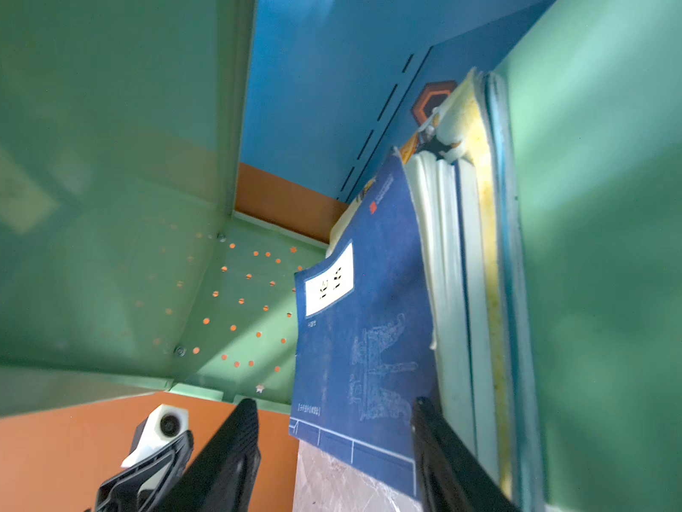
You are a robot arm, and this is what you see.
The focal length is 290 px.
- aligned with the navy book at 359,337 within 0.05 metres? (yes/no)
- Yes.
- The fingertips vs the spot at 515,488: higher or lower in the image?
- Higher.
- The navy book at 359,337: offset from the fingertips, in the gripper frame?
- 0.016 metres to the right; 0.026 metres down; 0.060 metres forward.
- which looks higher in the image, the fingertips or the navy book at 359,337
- The navy book at 359,337.
